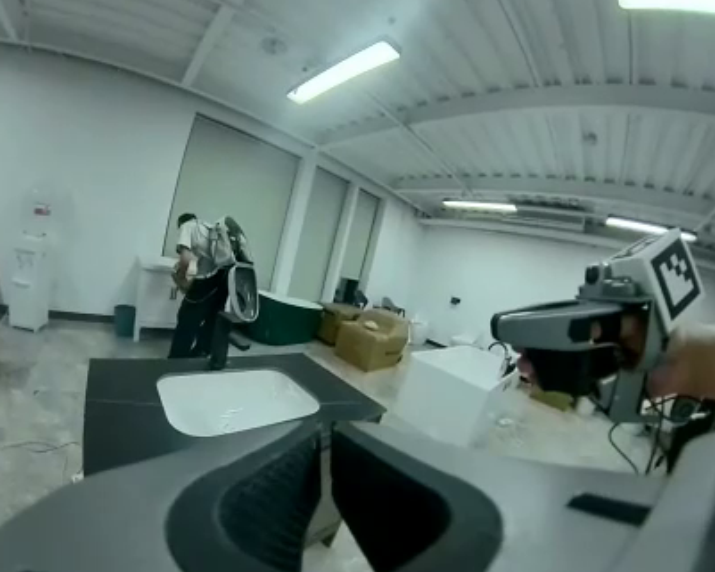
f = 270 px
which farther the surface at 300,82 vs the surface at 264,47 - The surface at 300,82.
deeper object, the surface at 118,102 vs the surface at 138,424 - The surface at 118,102.
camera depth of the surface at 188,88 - 217 cm.
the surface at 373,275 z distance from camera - 506 cm.
